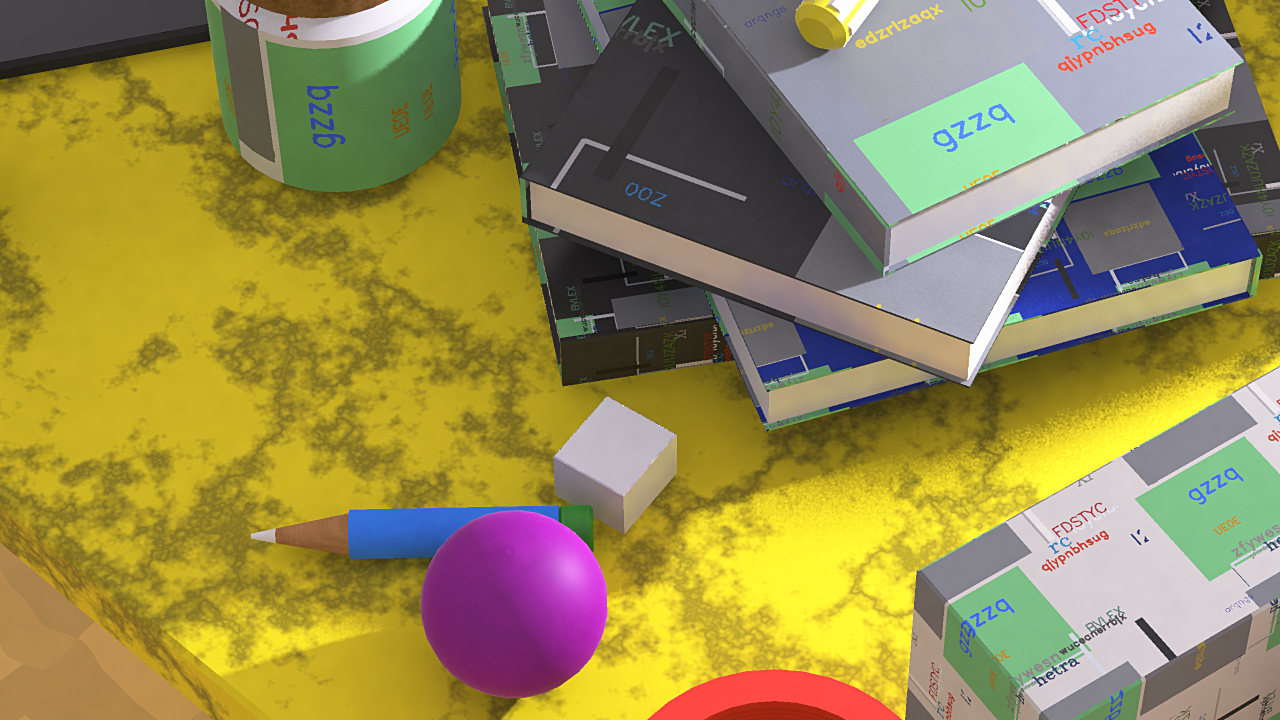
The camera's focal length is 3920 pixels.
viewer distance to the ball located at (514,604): 116 centimeters
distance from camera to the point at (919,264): 121 centimeters
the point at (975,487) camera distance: 125 centimeters
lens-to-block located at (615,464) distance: 123 centimeters
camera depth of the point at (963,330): 120 centimeters
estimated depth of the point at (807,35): 123 centimeters
